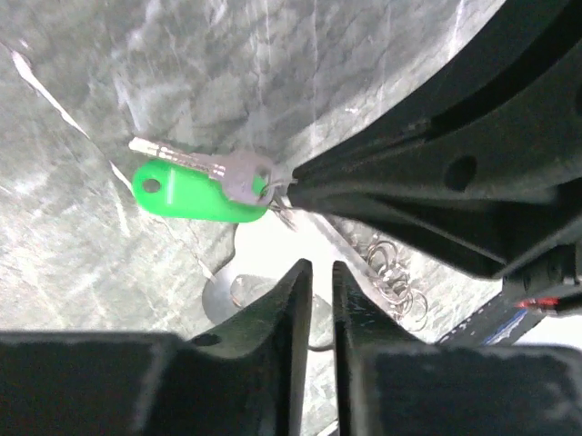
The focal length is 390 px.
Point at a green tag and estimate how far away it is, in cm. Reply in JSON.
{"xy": [175, 193], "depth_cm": 13.2}
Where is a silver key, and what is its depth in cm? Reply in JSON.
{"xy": [235, 168], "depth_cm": 14.7}
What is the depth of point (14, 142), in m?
0.121
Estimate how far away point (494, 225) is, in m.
0.118
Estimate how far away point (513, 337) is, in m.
0.421
